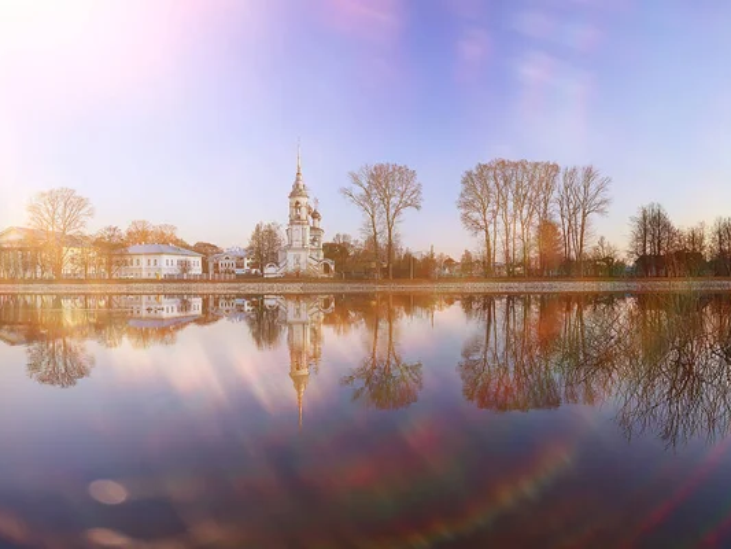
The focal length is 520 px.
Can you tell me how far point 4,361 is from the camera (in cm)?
1350

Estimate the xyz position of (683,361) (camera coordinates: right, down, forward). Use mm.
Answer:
(6696, 1834, 10747)

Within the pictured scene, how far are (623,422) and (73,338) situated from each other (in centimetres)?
1669

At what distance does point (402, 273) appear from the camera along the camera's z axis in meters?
64.9

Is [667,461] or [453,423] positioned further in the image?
[453,423]

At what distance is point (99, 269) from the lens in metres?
71.9

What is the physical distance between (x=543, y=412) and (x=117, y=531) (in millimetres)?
6348

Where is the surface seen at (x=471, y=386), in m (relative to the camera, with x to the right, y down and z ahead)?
(2.10, 2.22, 10.25)

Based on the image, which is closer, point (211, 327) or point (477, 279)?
point (211, 327)

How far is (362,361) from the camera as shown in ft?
42.2

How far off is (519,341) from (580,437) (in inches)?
339

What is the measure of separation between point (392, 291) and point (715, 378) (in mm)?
41236

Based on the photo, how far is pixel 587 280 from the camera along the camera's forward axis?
51.0 meters

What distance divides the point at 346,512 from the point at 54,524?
2.80 m

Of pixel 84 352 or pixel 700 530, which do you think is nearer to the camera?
pixel 700 530

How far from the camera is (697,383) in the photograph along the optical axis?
9.36 metres

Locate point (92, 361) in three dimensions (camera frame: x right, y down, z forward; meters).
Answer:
(-6.85, 2.19, 13.21)

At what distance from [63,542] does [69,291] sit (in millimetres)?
56761

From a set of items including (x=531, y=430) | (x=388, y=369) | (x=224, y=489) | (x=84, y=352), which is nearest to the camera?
(x=224, y=489)

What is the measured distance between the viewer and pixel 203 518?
5143mm

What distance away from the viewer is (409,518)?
16.8 ft

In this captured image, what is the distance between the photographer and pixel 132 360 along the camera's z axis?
13.5m

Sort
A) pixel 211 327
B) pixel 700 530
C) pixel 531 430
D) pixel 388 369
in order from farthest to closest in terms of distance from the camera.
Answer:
pixel 211 327 → pixel 388 369 → pixel 531 430 → pixel 700 530
